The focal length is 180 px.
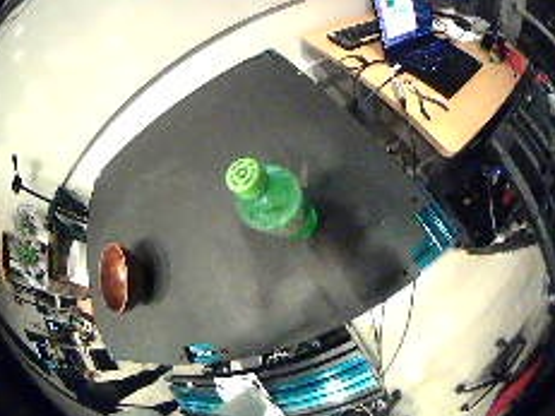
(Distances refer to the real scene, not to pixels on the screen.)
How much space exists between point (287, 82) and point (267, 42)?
35.6 centimetres

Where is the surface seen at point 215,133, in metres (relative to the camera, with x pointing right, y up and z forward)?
(-0.193, 0.220, 0.504)

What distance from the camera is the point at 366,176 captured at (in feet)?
1.078

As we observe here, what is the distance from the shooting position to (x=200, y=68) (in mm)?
592

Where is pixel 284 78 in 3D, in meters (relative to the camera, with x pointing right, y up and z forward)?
(0.022, 0.413, 0.488)

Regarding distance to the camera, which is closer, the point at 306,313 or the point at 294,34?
the point at 306,313

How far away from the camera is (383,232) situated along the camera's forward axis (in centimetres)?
29.6

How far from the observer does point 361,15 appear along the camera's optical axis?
51.5 centimetres

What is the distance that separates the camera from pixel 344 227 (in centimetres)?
32.0

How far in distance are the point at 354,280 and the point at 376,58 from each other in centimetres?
63.7

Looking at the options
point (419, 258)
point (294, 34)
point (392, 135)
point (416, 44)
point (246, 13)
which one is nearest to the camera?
point (419, 258)

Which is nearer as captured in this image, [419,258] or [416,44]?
[419,258]

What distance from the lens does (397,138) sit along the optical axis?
3.581 feet

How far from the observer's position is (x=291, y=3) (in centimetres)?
44.5

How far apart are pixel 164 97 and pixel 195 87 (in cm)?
15.3

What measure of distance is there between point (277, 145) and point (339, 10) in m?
0.826

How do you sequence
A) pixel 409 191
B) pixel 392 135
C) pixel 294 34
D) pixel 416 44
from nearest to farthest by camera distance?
1. pixel 409 191
2. pixel 416 44
3. pixel 294 34
4. pixel 392 135

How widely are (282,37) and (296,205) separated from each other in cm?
84.3

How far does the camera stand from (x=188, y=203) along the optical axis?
45.3cm

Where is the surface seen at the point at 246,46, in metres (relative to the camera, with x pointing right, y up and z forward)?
(-0.143, 0.675, 0.576)

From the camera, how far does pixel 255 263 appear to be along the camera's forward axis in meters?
0.354

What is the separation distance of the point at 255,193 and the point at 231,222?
264 millimetres
